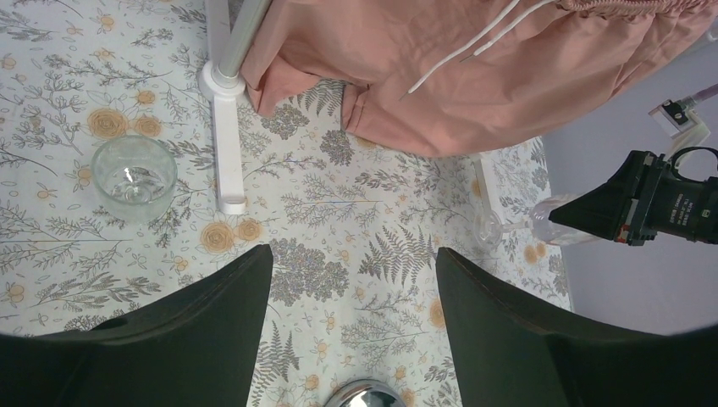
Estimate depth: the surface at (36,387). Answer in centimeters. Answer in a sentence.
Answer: The surface at (36,387) appears at a camera distance of 4.5 centimeters.
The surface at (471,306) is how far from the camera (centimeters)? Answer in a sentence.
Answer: In this image, the depth of the surface at (471,306) is roughly 10.5 centimeters.
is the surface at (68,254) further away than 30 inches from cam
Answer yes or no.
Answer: no
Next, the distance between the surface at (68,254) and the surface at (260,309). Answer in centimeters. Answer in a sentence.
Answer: The direct distance between the surface at (68,254) and the surface at (260,309) works out to 36.3 centimeters.
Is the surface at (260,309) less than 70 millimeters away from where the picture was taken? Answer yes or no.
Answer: no
